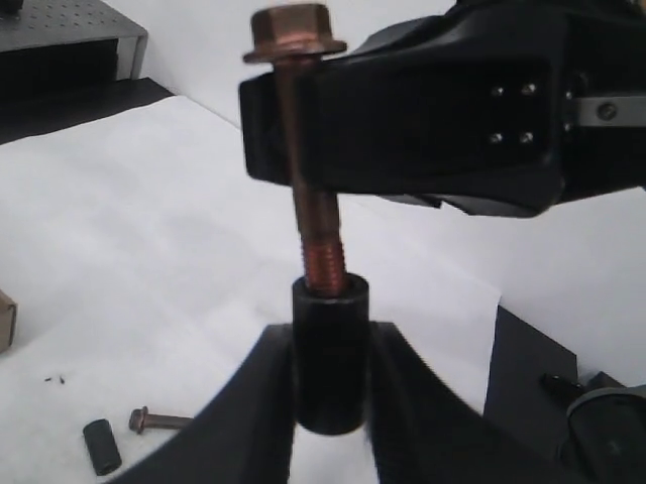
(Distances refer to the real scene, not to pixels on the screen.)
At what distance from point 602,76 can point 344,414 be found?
9.8 cm

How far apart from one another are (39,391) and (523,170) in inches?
14.72

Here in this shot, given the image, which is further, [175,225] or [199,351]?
[175,225]

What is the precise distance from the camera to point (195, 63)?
0.733 m

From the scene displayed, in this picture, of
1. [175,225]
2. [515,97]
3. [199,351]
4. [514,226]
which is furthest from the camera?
[514,226]

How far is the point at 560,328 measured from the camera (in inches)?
26.41

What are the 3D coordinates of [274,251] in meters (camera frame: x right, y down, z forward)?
(-0.058, 0.036, 0.575)

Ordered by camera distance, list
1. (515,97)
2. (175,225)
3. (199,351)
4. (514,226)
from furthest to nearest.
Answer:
1. (514,226)
2. (175,225)
3. (199,351)
4. (515,97)

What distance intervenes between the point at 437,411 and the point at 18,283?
431 millimetres

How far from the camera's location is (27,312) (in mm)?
398

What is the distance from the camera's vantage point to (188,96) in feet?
2.505

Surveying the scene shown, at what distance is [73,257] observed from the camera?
1.495 feet

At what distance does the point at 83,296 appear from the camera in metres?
0.429

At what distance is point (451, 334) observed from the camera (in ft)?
1.953

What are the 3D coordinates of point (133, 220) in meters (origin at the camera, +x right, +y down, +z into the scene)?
(-0.198, 0.000, 0.522)

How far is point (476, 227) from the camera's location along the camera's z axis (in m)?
0.660

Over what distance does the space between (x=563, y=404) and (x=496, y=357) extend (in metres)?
0.087

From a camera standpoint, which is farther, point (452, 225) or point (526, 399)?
point (452, 225)

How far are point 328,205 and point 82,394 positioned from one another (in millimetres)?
345

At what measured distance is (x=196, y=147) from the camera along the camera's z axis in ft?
2.196

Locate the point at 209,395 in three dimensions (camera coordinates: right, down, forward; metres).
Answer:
(-0.093, 0.143, 0.409)

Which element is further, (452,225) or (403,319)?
(452,225)

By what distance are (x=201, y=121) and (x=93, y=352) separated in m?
0.412
